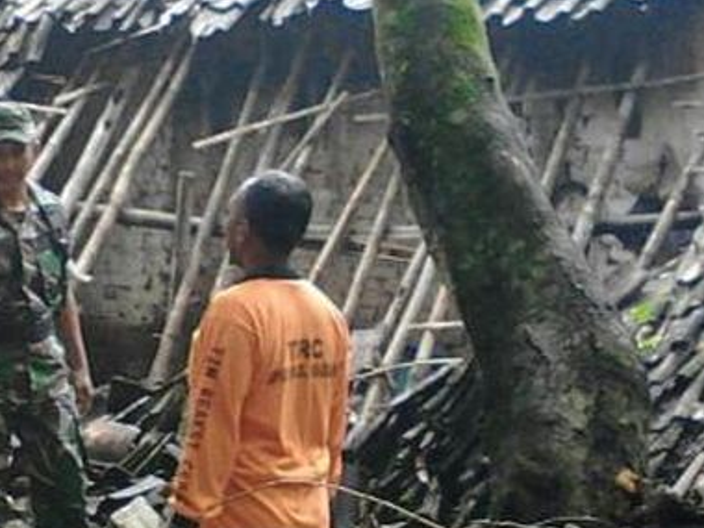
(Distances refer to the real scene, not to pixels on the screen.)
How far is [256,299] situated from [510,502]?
1190 mm

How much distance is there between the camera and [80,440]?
5.67 m

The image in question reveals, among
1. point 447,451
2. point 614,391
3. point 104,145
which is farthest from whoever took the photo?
point 104,145

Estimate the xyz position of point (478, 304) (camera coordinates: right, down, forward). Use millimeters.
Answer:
(362, 116, 4996)

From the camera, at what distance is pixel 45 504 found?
18.6 feet

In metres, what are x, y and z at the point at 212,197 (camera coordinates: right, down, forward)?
(-0.74, -0.35, 9.28)

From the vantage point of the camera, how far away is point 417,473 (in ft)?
21.6

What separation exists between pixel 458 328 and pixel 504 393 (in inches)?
120

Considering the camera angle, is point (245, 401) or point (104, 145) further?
point (104, 145)

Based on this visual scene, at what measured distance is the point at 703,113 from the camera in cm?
822

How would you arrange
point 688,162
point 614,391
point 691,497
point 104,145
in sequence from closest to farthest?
point 691,497
point 614,391
point 688,162
point 104,145

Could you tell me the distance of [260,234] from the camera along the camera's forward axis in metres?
4.15

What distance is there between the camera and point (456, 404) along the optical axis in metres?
6.63

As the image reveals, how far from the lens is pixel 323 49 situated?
9402mm

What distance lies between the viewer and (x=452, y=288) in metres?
5.05

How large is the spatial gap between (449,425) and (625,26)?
2797mm

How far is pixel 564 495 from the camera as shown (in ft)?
15.6

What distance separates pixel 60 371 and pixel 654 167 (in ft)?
12.1

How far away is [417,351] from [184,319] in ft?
5.41

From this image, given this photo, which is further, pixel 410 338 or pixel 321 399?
pixel 410 338

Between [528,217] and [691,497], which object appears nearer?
[691,497]

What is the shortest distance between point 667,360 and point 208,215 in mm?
3406

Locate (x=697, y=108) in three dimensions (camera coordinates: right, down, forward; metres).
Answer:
(1.62, -0.73, 8.24)
